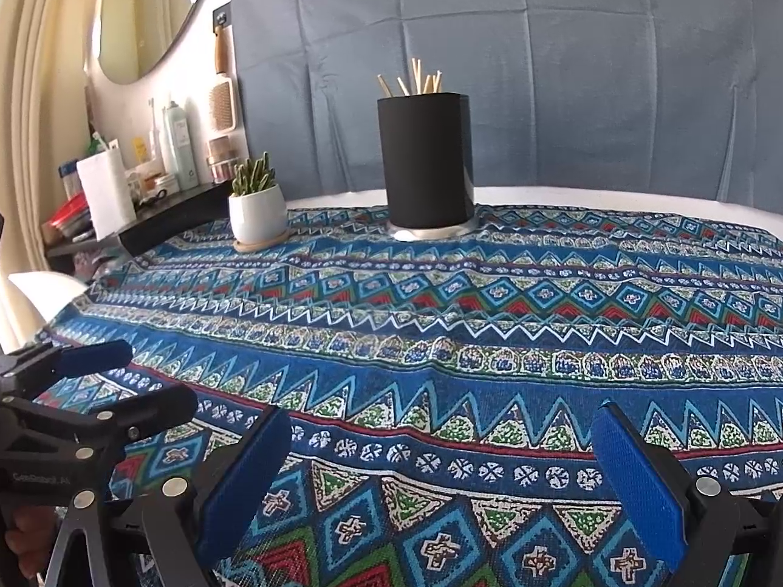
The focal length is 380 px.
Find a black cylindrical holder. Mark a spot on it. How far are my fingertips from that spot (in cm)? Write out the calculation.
Where the fingertips would meet: pixel (439, 406), depth ≈ 12.9 cm
Black cylindrical holder: pixel (425, 132), depth ≈ 36.6 cm
Forward = object depth − fingertip depth = 36.6 − 12.9 = 23.7 cm
Right of the fingertips ≈ -1.2 cm
Down from the fingertips ≈ -21.6 cm
Straight-line distance = √(forward² + right² + down²) = √(23.7² + (-1.2)² + (-21.6)²) = 32.1 cm
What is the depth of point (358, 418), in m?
0.185
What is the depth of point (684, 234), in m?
0.396
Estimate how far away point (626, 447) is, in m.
0.085
